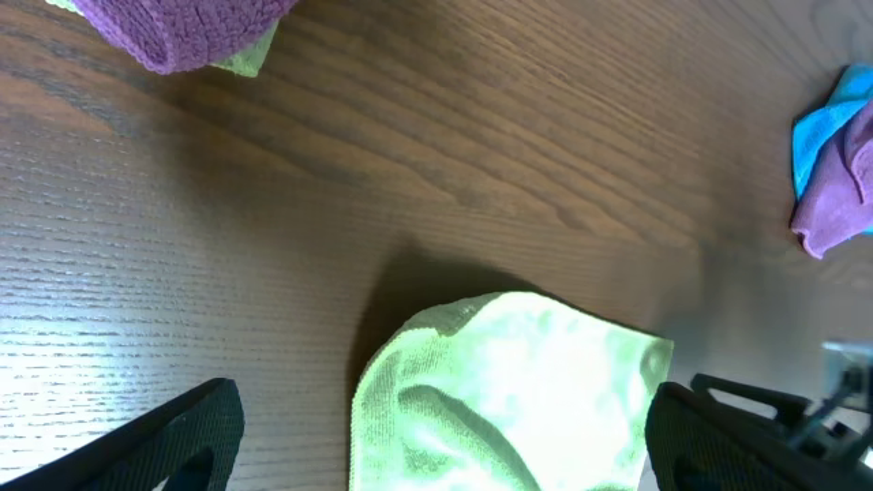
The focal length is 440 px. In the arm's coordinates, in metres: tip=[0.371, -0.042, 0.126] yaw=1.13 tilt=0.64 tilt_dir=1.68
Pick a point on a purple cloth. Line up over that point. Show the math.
Purple cloth: pixel (180, 34)
Where the gripper would land: (283, 282)
Offset right in the picture ≈ -0.040 m
Offset up in the picture ≈ 0.087 m
Picture right, in the arm's axes = (cos(yaw), sin(yaw)) = (cos(1.13), sin(1.13)) = (0.427, 0.904)
Picture up, in the arm's axes = (-sin(yaw), cos(yaw)) = (-0.904, 0.427)
Move = offset right · picture right + offset up · picture up = -0.040 · (0.427, 0.904) + 0.087 · (-0.904, 0.427) = (-0.096, 0.001) m
New position = tip + move = (0.371, -0.042) + (-0.096, 0.001) = (0.275, -0.041) m
Distance to move = √((-0.096)² + 0.001²) = 0.096 m
Lined up before moving (within 0.02 m)? 0.096 ≥ 0.02, so no
